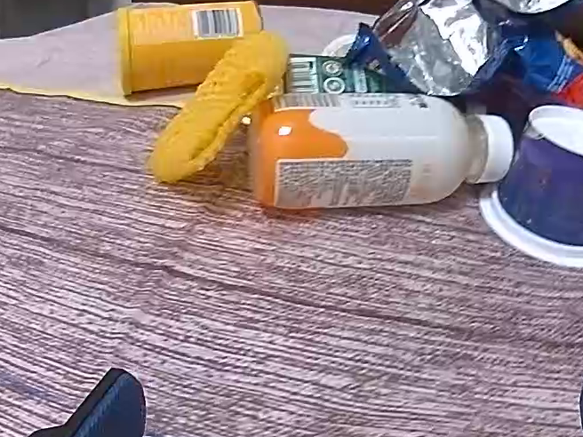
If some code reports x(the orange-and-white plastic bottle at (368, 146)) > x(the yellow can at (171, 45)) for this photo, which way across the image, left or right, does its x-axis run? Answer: right
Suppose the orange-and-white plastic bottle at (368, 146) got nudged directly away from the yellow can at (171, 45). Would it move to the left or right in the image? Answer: right
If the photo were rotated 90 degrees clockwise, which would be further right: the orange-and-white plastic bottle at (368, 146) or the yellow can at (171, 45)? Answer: the yellow can
